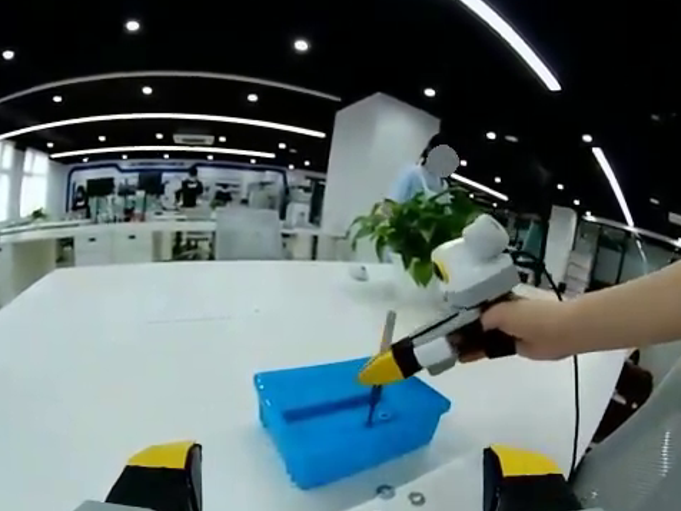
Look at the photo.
What distance is the surface at (405, 385) from the camera at? Report lengths in cm.
=> Roughly 31 cm
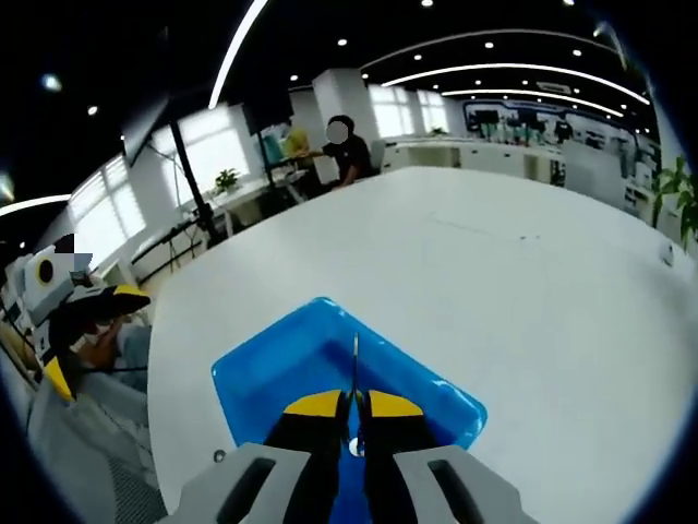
What distance is the surface at (484, 445) from the camera at? Report lengths in cm.
=> Roughly 11 cm
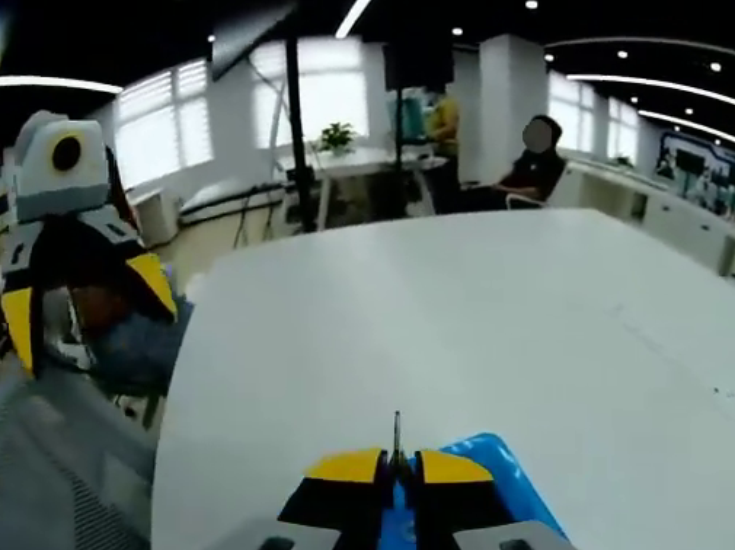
What distance is the surface at (511, 154) from the camera at? Report lengths in cm.
=> Roughly 325 cm
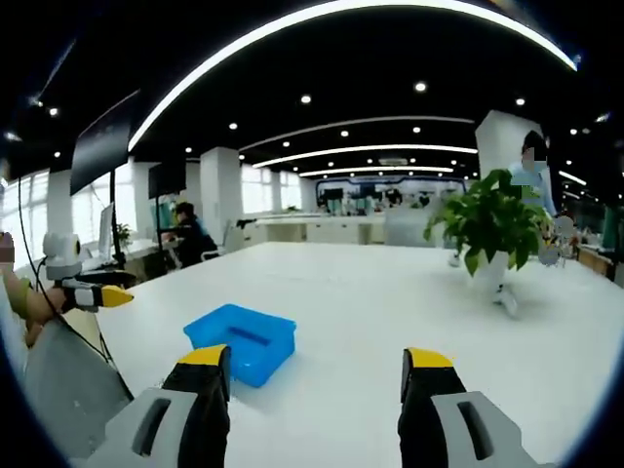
What distance is the surface at (367, 407) from the camera at? Report lengths in cm.
=> Roughly 19 cm
